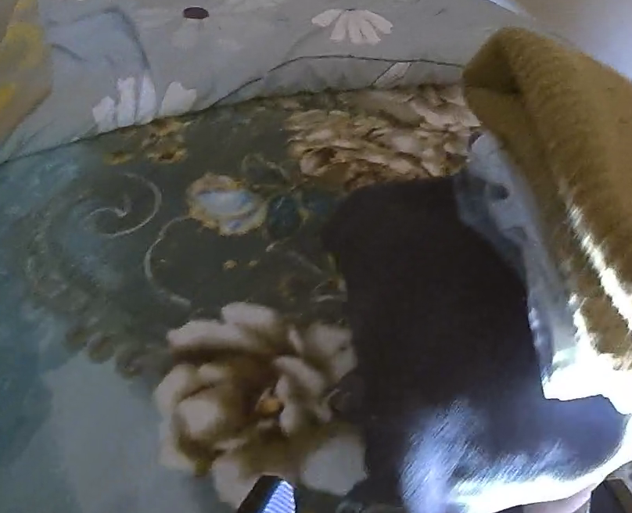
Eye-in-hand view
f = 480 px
What's the depth to the navy garment located at (436, 310)?
Answer:
23.2 centimeters
Tell me how far it is between the surface at (37, 227) and the navy garment located at (436, 310).
Answer:
36.6 centimeters
Can you tell how far the floral bedspread located at (61, 287) is from the camera?
Answer:
36.0 centimeters
i need the depth for the surface at (271, 407)
Answer:
31.8 centimeters
Say the depth of the daisy quilt located at (241, 13).
Answer:
60.8 centimeters
What depth does the camera see the pale garment located at (511, 224) at?
Answer:
22.9 centimeters
Of the surface at (37, 227) and the surface at (554, 328), which one is farther from the camera?
Answer:
the surface at (37, 227)
